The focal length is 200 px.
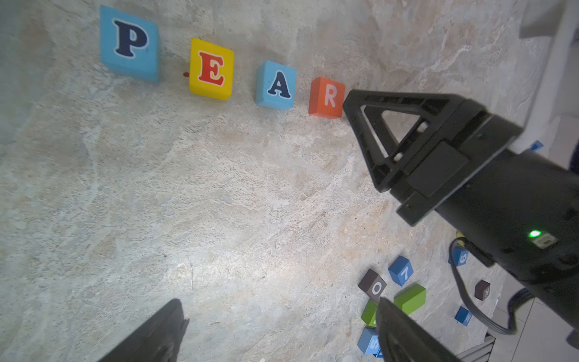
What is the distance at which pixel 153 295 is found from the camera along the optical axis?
0.169 metres

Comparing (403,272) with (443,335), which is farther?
(443,335)

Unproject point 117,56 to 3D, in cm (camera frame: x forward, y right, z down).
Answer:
(11.9, -9.6, -7.4)

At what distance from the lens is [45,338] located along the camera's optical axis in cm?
14.4

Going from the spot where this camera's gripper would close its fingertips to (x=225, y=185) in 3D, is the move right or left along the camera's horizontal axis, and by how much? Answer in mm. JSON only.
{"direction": "left", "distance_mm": 49}

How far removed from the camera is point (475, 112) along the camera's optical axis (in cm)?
11.4

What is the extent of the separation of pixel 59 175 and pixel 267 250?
16.5 centimetres

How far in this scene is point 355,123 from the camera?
176 mm

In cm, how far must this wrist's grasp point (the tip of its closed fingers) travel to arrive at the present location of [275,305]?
14.8

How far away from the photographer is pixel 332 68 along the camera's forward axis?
19.8 centimetres

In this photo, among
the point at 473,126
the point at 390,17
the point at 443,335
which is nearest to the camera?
the point at 473,126

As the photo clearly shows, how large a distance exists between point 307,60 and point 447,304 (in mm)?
514

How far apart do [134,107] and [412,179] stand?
0.631ft

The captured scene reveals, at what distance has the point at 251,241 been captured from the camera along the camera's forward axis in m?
0.199

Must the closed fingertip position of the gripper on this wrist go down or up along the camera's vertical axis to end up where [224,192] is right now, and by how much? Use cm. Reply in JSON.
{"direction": "up", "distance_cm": 4.8}

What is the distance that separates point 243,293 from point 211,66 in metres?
0.191

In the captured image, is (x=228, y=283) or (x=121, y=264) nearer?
(x=121, y=264)

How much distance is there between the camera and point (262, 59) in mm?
170

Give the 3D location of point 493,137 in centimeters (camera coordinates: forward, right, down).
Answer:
(10.7, 11.3, -2.6)

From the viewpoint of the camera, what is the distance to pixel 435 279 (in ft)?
1.217

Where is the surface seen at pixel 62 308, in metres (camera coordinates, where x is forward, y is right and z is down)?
(0.145, -0.157, 0.079)

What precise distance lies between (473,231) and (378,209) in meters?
0.137

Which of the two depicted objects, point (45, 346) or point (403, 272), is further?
point (403, 272)

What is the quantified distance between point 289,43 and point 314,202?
143 mm

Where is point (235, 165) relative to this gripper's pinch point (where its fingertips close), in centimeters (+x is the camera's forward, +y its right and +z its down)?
(8.2, -4.1, -7.1)

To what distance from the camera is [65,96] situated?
0.125 m

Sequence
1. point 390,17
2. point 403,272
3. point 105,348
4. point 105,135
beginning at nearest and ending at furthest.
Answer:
point 105,135, point 105,348, point 390,17, point 403,272
